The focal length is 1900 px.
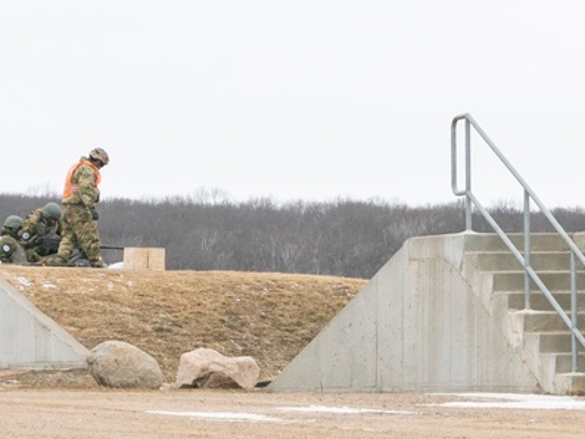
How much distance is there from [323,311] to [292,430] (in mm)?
18207

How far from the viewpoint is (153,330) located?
26580 mm

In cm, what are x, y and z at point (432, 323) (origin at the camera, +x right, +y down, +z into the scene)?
(140, 104, 1899)

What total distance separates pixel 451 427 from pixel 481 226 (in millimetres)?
58943

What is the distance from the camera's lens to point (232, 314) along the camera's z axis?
2807cm

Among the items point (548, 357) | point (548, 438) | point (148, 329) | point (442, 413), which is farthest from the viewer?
point (148, 329)

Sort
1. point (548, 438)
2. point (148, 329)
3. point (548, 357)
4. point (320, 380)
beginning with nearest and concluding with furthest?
point (548, 438)
point (548, 357)
point (320, 380)
point (148, 329)

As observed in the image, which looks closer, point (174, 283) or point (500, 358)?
point (500, 358)

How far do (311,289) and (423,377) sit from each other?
11.5 metres

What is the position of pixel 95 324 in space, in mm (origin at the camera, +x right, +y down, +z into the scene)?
(-2692, 1435, 25988)

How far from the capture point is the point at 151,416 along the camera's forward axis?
13.7 m

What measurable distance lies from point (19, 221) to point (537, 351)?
15617 mm

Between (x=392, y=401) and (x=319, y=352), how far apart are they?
4635mm

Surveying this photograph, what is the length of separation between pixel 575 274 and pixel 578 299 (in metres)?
0.53

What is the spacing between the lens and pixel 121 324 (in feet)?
86.2

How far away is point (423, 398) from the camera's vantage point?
54.1 feet

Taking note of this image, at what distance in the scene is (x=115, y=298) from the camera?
89.4 ft

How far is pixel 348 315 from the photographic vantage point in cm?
2045

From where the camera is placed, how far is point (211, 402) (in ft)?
54.2

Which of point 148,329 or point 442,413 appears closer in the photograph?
point 442,413

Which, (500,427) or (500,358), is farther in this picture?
(500,358)

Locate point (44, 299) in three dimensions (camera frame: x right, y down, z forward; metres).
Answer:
(-3.41, 1.11, 26.28)

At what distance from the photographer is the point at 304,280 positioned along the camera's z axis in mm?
31103
